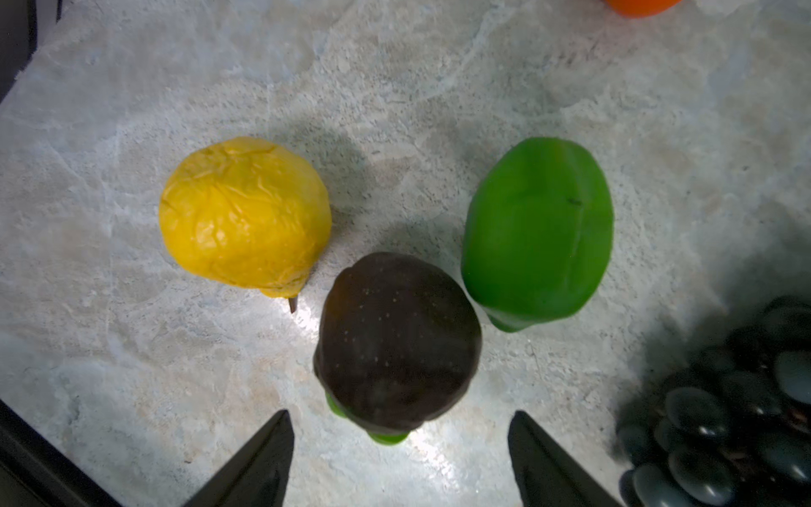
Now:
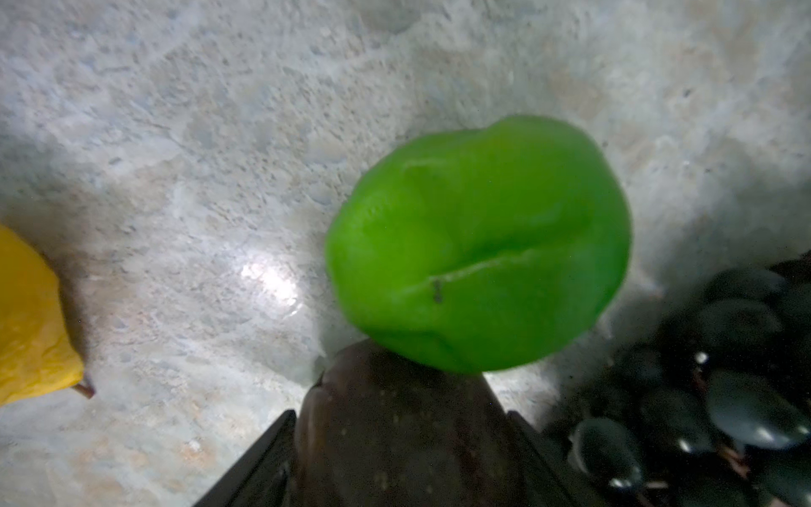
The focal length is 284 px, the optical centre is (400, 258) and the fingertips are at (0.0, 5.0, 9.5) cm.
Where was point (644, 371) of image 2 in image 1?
[719, 362]
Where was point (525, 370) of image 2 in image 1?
[615, 356]
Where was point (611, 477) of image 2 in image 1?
[699, 426]
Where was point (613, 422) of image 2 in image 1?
[700, 389]
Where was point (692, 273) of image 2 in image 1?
[751, 298]
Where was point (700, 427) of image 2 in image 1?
[773, 396]
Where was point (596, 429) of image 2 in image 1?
[687, 391]
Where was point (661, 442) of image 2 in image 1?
[739, 408]
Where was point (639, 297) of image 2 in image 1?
[710, 310]
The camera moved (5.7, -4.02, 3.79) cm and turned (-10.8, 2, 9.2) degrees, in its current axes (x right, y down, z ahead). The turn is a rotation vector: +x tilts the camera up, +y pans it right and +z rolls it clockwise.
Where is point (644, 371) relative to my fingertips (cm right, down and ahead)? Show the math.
Match in image 1: (719, 362)
Lens distortion: small
With the camera's turn undone = (719, 362) rotated by (10.8, -2, -9.2) degrees = (695, 255)
Shift in y = 255 - 371 = -116 px
Pixels from centre = 255 - 258 = -3 px
Depth = (focal length * move down - pixels from centre * move ahead) / shift = (284 * (-4.02) - (-3) * 3.79) / (-116) = (-1141.68 - (-11.37)) / (-116) = -1130.31 / (-116) = 9.7 cm
Right of the camera ≈ 8.4 cm
Down from the camera ≈ 3.6 cm
Offset = (right, down, depth) - fingertips = (8.4, 3.6, 9.7) - (0.0, 5.0, 9.5) = (8.4, -1.4, 0.2) cm
Would closing now pinch that exact spot? no
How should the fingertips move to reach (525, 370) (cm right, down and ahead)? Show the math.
Match in image 1: (615, 356)
Lens distortion: small
With the camera's turn undone = (615, 356) rotated by (10.8, -2, -9.2) degrees = (601, 265)
Shift in y = 265 - 370 = -105 px
Pixels from centre = 265 - 258 = 7 px
Depth = (focal length * move down - pixels from centre * move ahead) / shift = (284 * (-4.02) - 7 * 3.79) / (-105) = (-1141.68 - 26.53) / (-105) = -1168.21 / (-105) = 11.1 cm
Right of the camera ≈ 4.9 cm
Down from the camera ≈ 4.1 cm
Offset = (right, down, depth) - fingertips = (4.9, 4.1, 11.1) - (0.0, 5.0, 9.5) = (4.9, -0.9, 1.6) cm
Would closing now pinch that exact spot? no
